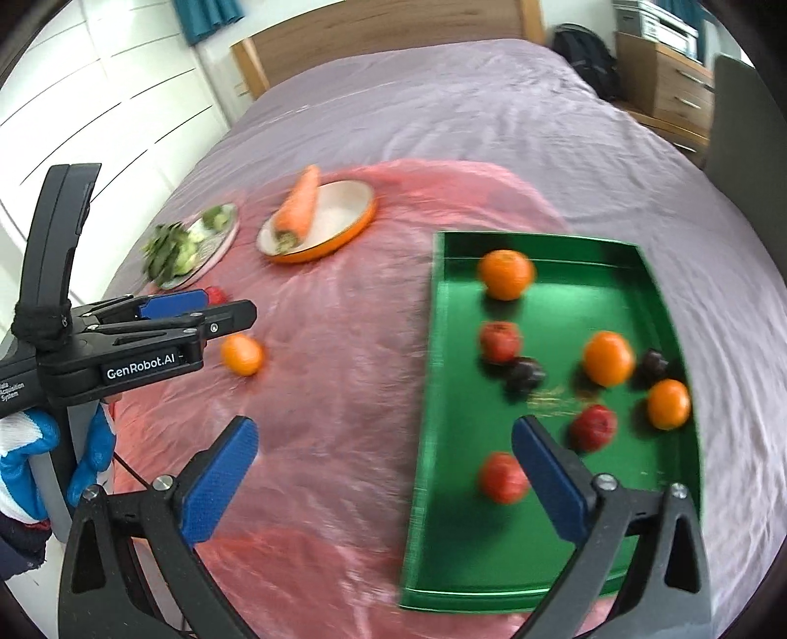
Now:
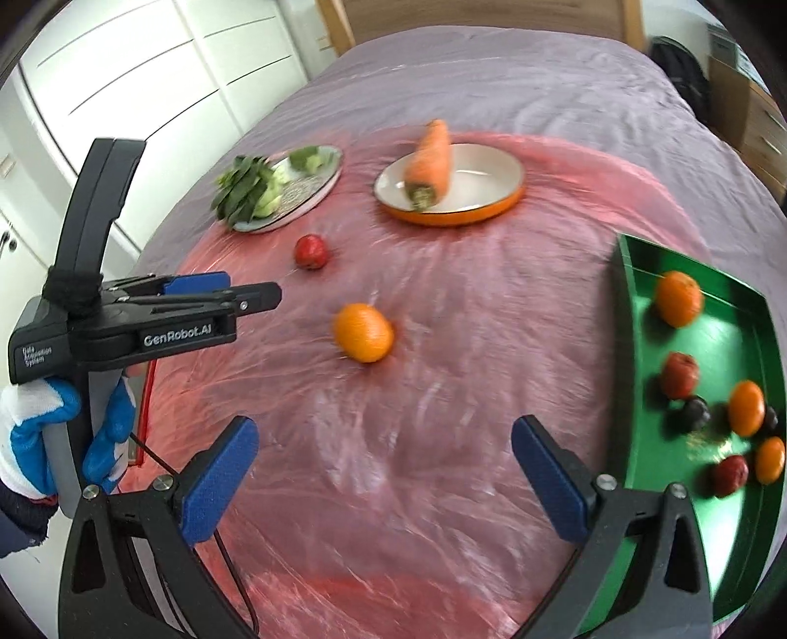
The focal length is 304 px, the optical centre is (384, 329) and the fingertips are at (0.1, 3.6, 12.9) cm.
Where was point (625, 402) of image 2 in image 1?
[428, 375]
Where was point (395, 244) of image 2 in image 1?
[269, 282]
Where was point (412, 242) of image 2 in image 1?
[281, 278]
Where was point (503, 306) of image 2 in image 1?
[336, 316]
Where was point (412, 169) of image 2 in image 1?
[277, 219]
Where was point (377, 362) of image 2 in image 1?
[253, 373]
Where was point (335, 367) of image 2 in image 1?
[229, 382]
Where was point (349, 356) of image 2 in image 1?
[235, 373]
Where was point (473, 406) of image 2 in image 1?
[311, 394]
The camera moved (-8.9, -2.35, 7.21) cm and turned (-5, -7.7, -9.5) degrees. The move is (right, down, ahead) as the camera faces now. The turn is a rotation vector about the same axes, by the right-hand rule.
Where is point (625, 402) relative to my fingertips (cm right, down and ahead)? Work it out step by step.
Same point in image 1: (428, 375)
Lens distortion: too large to triangulate
Depth: about 13.3 cm
Right of the camera: about 14.2 cm
Down from the camera: about 4.3 cm
Offset = (right, down, depth) - fingertips = (14.2, 4.3, 13.3) - (0.1, 3.6, 12.9) = (14.1, 0.7, 0.4) cm
Between the fingers? no
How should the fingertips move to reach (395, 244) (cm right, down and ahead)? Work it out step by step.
Same point in image 1: (269, 282)
Lens distortion: too large to triangulate
Depth: about 27.7 cm
Right of the camera: about 1.0 cm
Down from the camera: about -8.0 cm
Offset = (right, down, depth) - fingertips = (1.0, -8.0, 27.7) - (0.1, 3.6, 12.9) = (0.9, -11.6, 14.8) cm
Between the fingers? no
